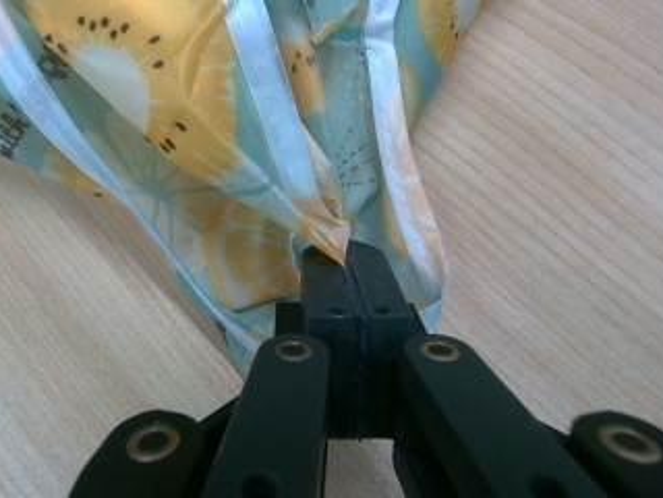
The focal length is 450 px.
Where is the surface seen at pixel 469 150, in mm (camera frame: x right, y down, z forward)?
(39, -28, 132)

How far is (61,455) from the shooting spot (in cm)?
9.7

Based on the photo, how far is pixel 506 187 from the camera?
12.9 cm

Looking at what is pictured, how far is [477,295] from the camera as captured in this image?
4.67 inches

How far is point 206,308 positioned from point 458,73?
0.10 m

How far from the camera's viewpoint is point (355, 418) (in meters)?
0.08

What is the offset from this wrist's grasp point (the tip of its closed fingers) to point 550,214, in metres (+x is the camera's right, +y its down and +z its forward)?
(0.059, -0.016, 0.015)

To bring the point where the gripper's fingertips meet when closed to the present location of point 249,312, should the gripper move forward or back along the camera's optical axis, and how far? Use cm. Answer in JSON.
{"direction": "back", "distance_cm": 1.9}

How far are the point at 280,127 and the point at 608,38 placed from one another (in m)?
0.12

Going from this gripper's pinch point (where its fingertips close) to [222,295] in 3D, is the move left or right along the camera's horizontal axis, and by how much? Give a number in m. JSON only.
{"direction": "left", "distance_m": 0.024}

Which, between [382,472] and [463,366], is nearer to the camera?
[463,366]

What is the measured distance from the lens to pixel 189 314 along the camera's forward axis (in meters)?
0.10

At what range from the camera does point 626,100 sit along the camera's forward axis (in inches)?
5.58

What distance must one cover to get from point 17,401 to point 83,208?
0.05 m

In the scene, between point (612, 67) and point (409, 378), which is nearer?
point (409, 378)

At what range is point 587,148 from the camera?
13.5 centimetres

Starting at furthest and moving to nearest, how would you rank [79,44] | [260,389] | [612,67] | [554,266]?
1. [612,67]
2. [554,266]
3. [79,44]
4. [260,389]

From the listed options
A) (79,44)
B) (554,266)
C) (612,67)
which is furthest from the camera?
(612,67)

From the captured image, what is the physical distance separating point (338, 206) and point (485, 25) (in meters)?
0.09

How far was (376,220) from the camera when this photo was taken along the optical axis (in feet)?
0.34

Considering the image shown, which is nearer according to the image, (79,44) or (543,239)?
(79,44)

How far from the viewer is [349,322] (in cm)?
7.6

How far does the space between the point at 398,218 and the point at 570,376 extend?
0.06 metres

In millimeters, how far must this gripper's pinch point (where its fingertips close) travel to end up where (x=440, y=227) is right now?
29

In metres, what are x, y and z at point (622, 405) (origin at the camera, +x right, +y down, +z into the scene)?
(0.070, 0.038, 0.114)

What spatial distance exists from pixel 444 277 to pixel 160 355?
0.07 meters

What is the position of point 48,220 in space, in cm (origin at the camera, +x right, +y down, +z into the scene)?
(-7.5, -0.7, 11.4)
